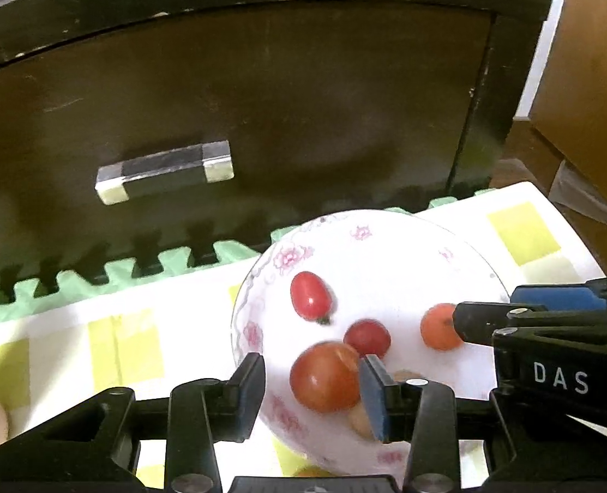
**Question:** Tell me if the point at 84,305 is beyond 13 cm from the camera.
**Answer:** Yes

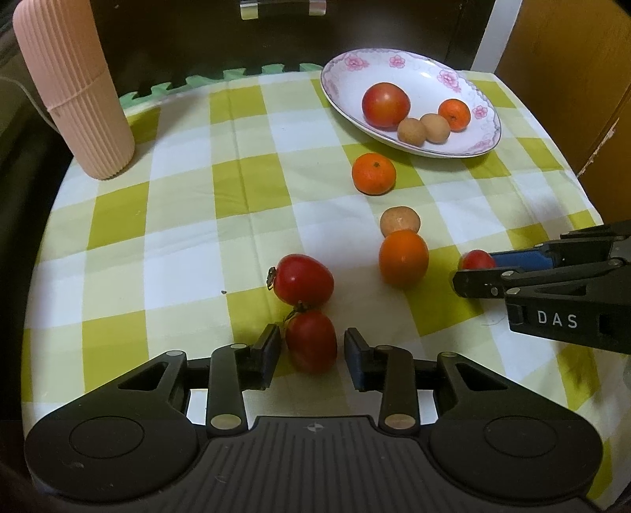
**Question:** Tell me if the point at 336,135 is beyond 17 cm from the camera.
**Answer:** Yes

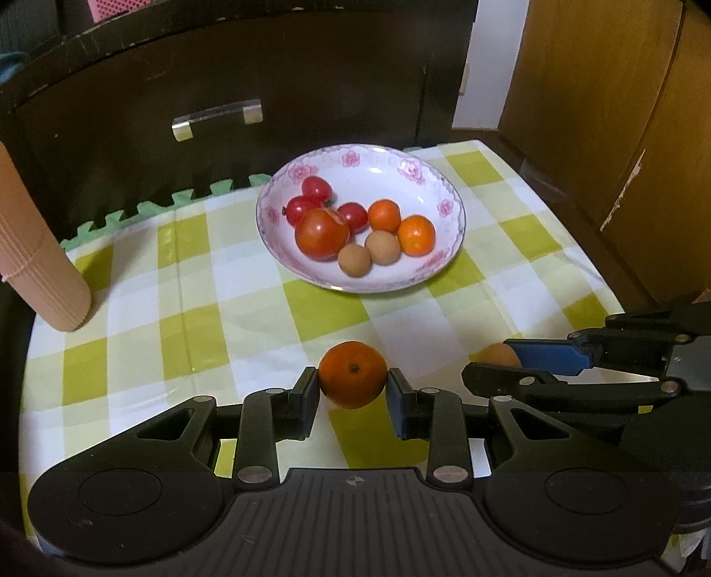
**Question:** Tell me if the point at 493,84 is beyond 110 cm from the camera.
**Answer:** No

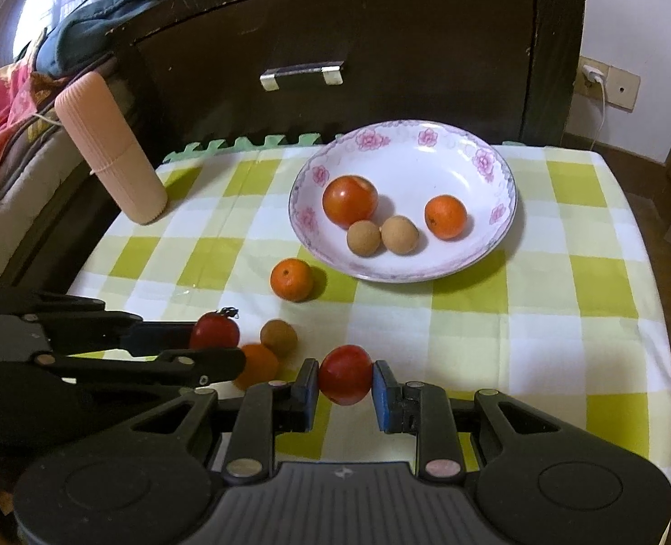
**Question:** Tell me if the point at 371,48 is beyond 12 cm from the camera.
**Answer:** Yes

